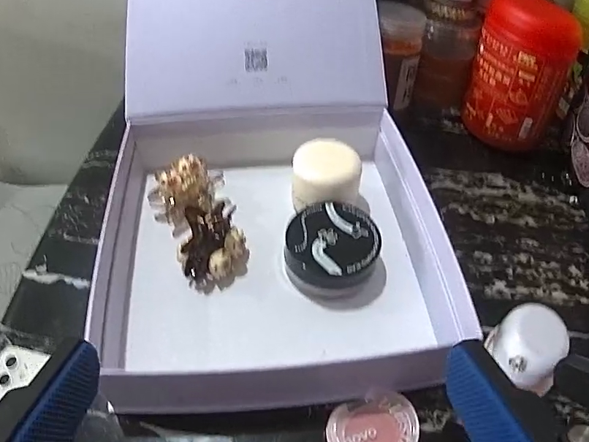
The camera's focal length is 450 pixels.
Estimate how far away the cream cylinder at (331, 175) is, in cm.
33.4
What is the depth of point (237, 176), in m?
0.398
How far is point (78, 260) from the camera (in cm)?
33.7
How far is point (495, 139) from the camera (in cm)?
42.5
